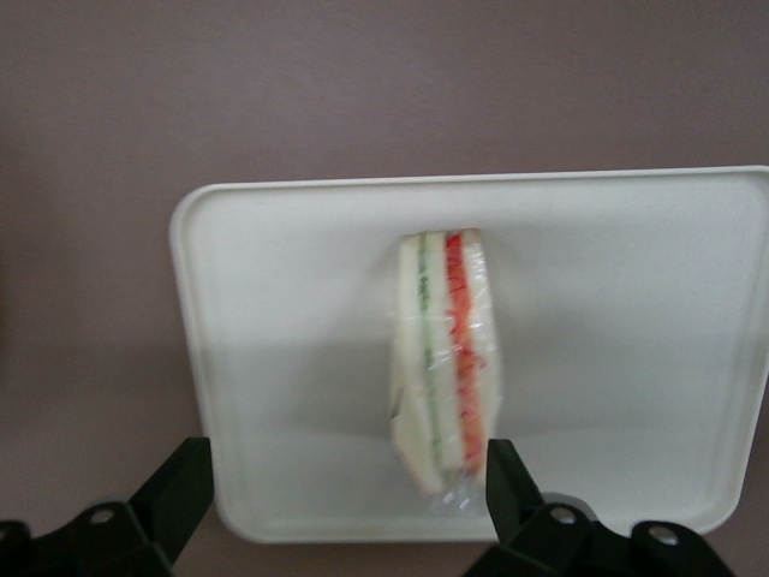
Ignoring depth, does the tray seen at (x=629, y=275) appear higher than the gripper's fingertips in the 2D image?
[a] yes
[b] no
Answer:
a
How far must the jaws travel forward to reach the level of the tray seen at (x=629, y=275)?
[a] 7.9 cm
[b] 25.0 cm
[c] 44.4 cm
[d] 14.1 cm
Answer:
d
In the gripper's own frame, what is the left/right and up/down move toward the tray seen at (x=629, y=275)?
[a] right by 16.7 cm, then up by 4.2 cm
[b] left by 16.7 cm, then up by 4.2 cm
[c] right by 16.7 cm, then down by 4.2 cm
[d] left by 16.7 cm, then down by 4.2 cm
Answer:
a
